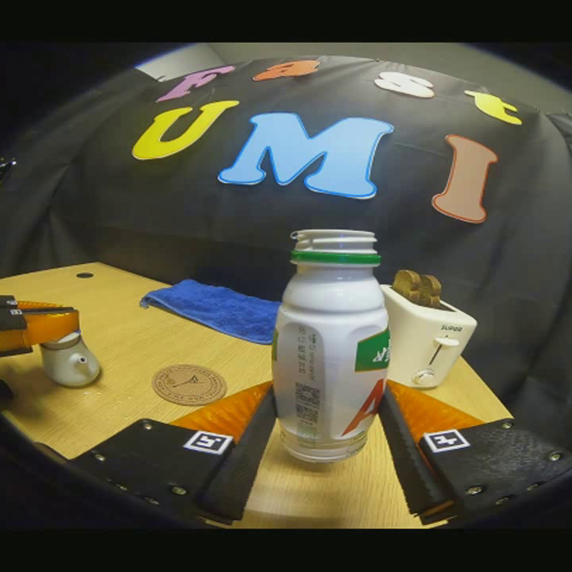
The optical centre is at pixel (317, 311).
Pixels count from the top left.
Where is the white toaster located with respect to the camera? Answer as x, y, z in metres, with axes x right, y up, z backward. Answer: (0.147, -0.031, -0.315)
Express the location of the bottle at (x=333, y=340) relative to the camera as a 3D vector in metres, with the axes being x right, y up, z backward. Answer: (0.006, -0.013, -0.102)
